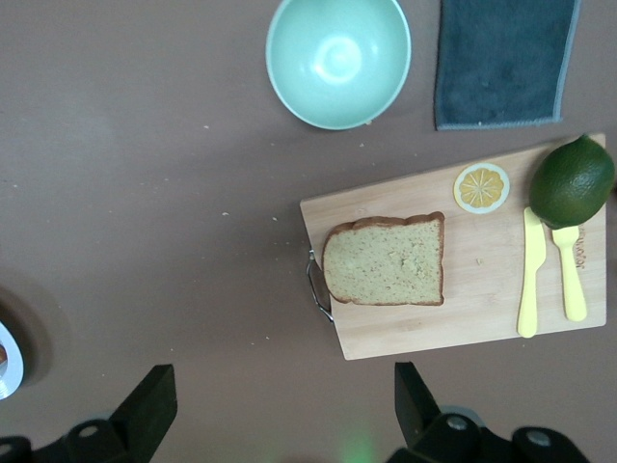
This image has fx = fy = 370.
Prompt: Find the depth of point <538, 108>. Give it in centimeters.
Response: 38.2 cm

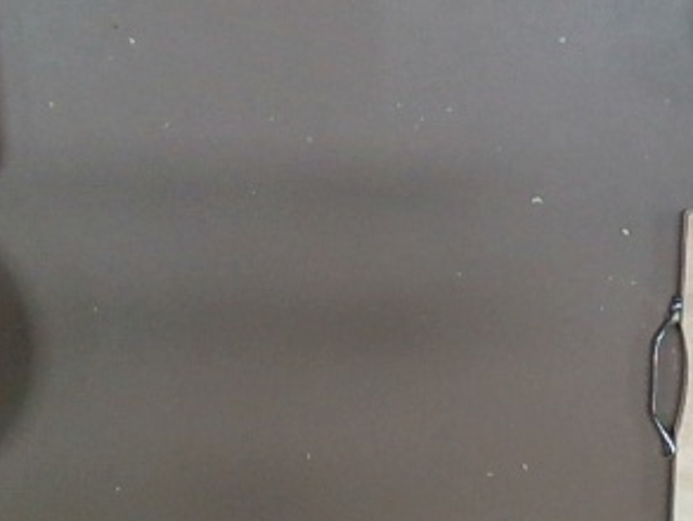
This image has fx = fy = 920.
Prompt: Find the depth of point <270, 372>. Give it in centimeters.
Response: 67.3 cm

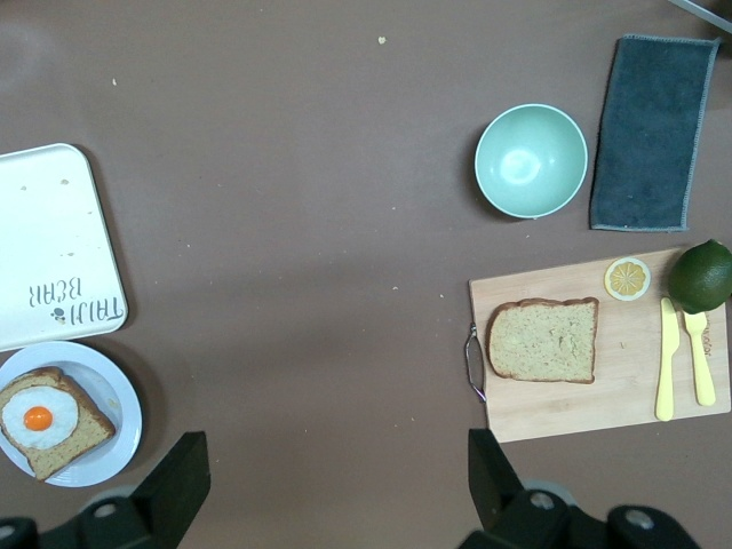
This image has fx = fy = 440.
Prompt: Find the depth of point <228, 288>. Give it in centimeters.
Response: 61.8 cm

